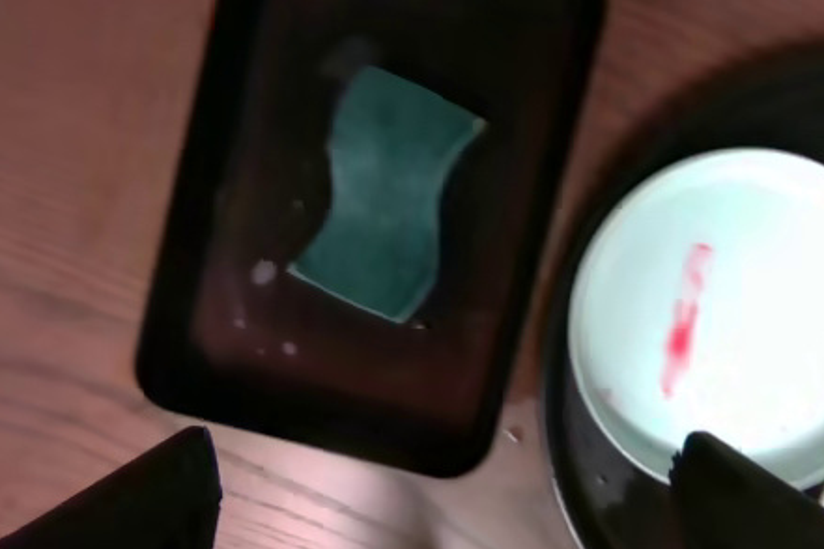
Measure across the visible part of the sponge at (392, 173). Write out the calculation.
Physical size ≈ 11.4 cm
Endpoints: (350, 302), (421, 86)
Apparent size = √((421 − 350)² + (302 − 86)²) = 227 px
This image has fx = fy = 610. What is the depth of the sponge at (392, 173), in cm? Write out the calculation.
Distance from the camera = focal length × physical size / apparent size = 610 × 11.4 / 227 = 30.6 cm
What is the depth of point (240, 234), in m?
0.337
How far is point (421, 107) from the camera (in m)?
0.302
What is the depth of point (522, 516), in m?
0.347
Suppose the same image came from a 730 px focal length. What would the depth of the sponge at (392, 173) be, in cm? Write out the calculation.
Distance from the camera = focal length × physical size / apparent size = 730 × 11.4 / 227 = 36.7 cm
